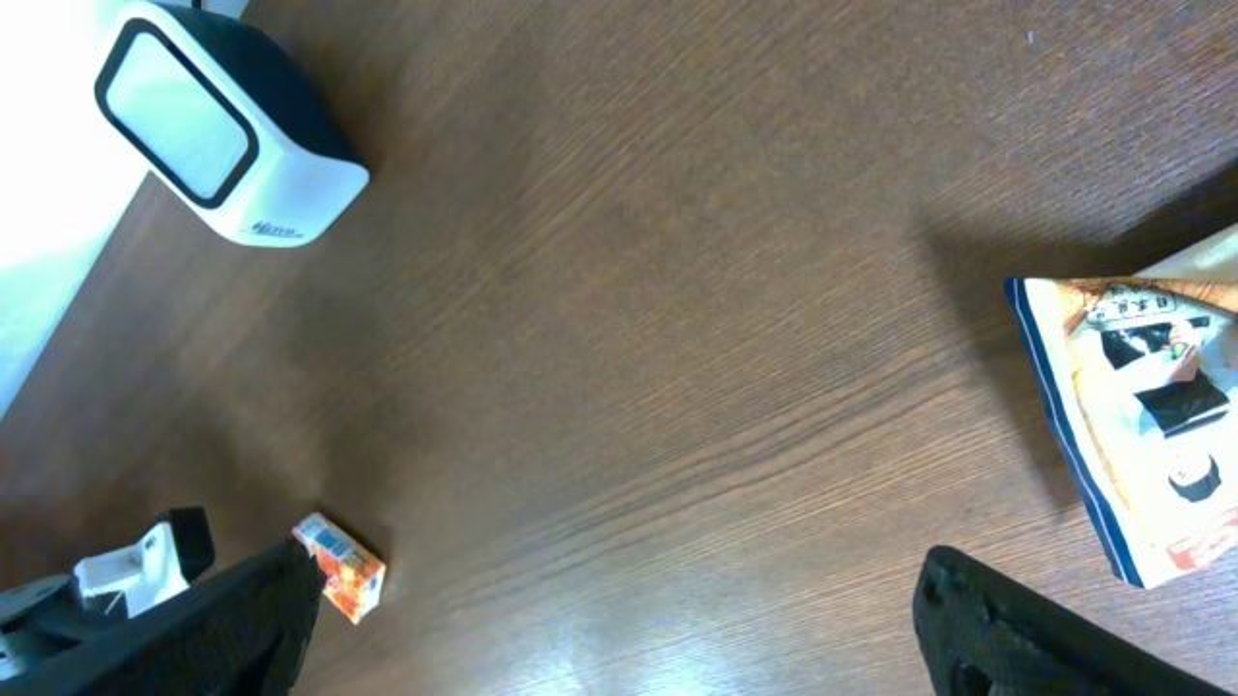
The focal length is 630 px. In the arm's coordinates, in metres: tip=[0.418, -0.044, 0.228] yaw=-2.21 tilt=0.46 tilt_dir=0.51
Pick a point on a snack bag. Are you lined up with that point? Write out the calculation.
Snack bag: at (1128, 337)
Where the gripper would land: (816, 311)
Offset right in the image ≈ 0.109 m
Offset up in the image ≈ 0.009 m, after correcting for the viewing angle (in raw pixels, the point is below the landing spot)
Image right, in the arm's axes = (cos(yaw), sin(yaw)) = (cos(-2.21), sin(-2.21)) = (-0.597, -0.803)
Image up, in the arm's axes = (-sin(yaw), cos(yaw)) = (0.803, -0.597)
Move = offset right × image right + offset up × image up = 0.109 × (-0.597, -0.803) + 0.009 × (0.803, -0.597) = (-0.058, -0.093) m
New position = tip + move = (0.418, -0.044) + (-0.058, -0.093) = (0.360, -0.137) m
Length of the move = √((-0.058)² + (-0.093)²) = 0.110 m
Lined up (within 0.02 m)? 0.110 ≥ 0.02, so no
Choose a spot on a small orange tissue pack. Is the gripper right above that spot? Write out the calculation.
Small orange tissue pack: at (354, 569)
Where the gripper would land: (816, 311)
Offset right in the image ≈ -0.309 m
Offset up in the image ≈ -0.218 m
Image right, in the arm's axes = (cos(yaw), sin(yaw)) = (cos(-2.21), sin(-2.21)) = (-0.597, -0.803)
Image up, in the arm's axes = (-sin(yaw), cos(yaw)) = (0.803, -0.597)
Move = offset right × image right + offset up × image up = -0.309 × (-0.597, -0.803) + (-0.218) × (0.803, -0.597) = (0.009, 0.378) m
New position = tip + move = (0.418, -0.044) + (0.009, 0.378) = (0.427, 0.334) m
Length of the move = √(0.009² + 0.378²) = 0.378 m
Lined up (within 0.02 m)? 0.378 ≥ 0.02, so no
